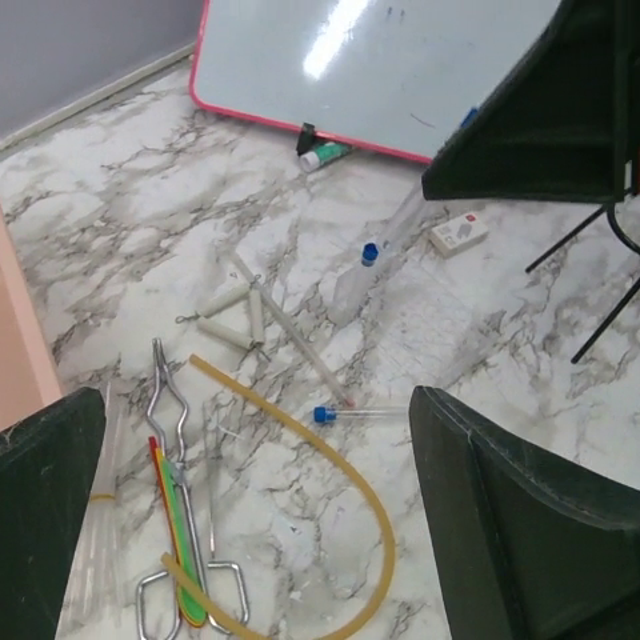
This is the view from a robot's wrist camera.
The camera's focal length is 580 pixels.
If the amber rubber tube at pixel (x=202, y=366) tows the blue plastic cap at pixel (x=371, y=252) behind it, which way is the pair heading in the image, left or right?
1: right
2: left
2
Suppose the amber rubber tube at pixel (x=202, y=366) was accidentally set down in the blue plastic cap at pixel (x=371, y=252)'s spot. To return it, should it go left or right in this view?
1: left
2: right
1
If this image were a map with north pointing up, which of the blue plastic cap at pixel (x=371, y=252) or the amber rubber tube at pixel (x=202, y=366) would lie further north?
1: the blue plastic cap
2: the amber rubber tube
1
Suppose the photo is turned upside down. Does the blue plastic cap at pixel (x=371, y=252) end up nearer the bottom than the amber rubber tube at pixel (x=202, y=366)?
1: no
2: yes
2
